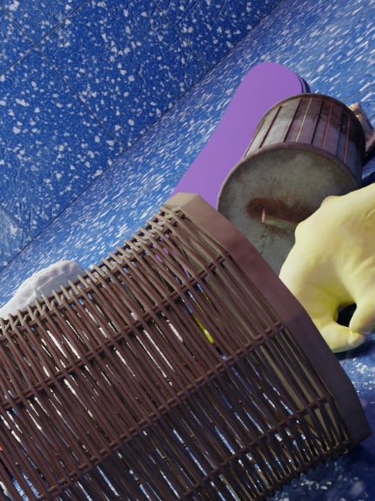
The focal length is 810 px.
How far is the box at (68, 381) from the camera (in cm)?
88.0
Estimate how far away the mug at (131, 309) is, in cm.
82.9
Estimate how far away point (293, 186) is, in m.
0.719
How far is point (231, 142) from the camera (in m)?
0.925
